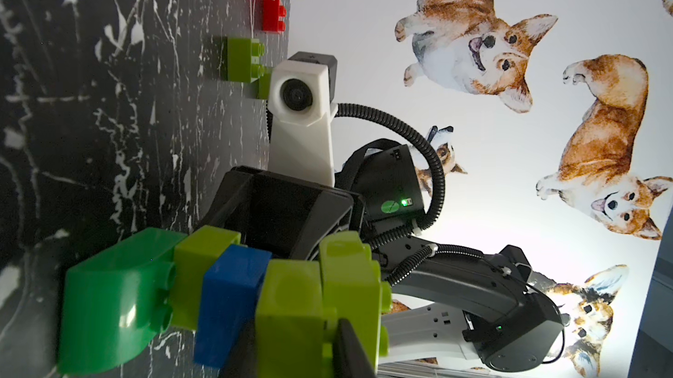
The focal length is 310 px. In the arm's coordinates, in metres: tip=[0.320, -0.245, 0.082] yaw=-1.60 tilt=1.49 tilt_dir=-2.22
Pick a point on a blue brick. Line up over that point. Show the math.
Blue brick: at (233, 279)
Going straight down, the gripper lands at: (115, 313)
Gap right in the picture ≈ 0.013 m
Gap up in the picture ≈ -0.001 m
Picture right, in the arm's axes = (cos(yaw), sin(yaw)) = (cos(-1.60), sin(-1.60)) = (-0.029, -1.000)
Picture up, in the arm's axes = (-sin(yaw), cos(yaw)) = (1.000, -0.029)
Move = gap right × picture right + gap up × picture up = 0.013 × (-0.029, -1.000) + (-0.001) × (1.000, -0.029) = (-0.001, -0.013) m
Goal = tip + move = (0.320, -0.245) + (-0.001, -0.013) = (0.319, -0.258) m
Distance to move = √((-0.001)² + (-0.013)²) = 0.013 m
Lined up already (within 0.02 m)? 0.013 < 0.02, so yes
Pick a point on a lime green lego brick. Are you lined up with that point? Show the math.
Lime green lego brick: at (199, 250)
Going straight down, the gripper lands at: (115, 313)
Gap right in the picture ≈ 0.022 m
Gap up in the picture ≈ -0.010 m (as if seen from straight overhead; perspective puts the point's pixel above the landing spot)
Picture right, in the arm's axes = (cos(yaw), sin(yaw)) = (cos(-1.60), sin(-1.60)) = (-0.029, -1.000)
Picture up, in the arm's axes = (-sin(yaw), cos(yaw)) = (1.000, -0.029)
Move = gap right × picture right + gap up × picture up = 0.022 × (-0.029, -1.000) + (-0.010) × (1.000, -0.029) = (-0.011, -0.022) m
Goal = tip + move = (0.320, -0.245) + (-0.011, -0.022) = (0.309, -0.267) m
Distance to move = √((-0.011)² + (-0.022)²) = 0.025 m
Lined up (within 0.02 m)? 0.025 ≥ 0.02, so no
